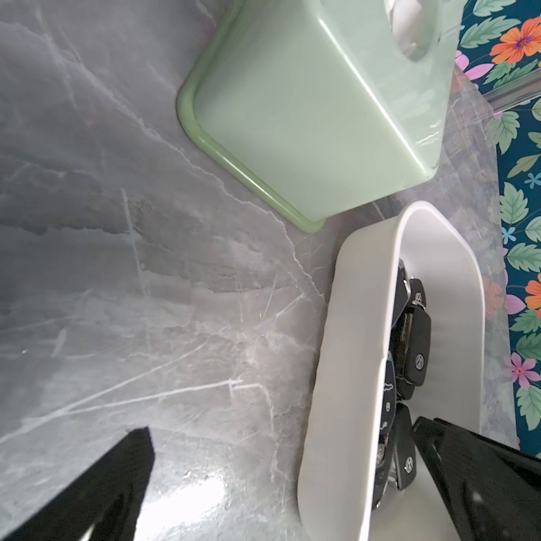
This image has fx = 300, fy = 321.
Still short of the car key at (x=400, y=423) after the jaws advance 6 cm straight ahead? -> Yes
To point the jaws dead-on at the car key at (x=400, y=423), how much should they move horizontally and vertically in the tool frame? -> Right by 83 mm and down by 137 mm
